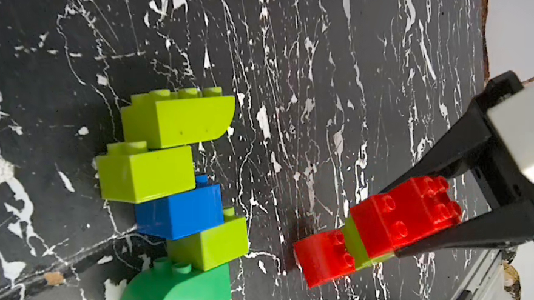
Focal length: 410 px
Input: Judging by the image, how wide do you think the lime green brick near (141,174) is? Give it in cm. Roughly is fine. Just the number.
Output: 2
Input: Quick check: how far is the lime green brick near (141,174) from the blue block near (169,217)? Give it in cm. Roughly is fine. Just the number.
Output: 2
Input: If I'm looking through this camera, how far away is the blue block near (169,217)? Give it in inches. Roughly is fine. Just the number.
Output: 7
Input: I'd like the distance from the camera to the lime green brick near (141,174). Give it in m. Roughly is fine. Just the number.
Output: 0.17
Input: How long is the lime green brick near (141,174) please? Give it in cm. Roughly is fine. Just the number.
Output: 4
